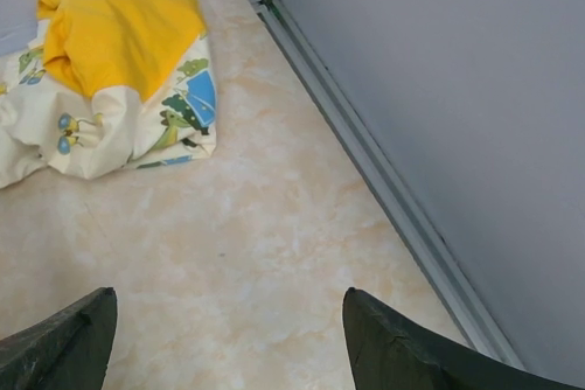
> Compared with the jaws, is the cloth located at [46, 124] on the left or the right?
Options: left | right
left
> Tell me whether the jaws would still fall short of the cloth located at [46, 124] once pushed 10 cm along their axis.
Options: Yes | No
Yes
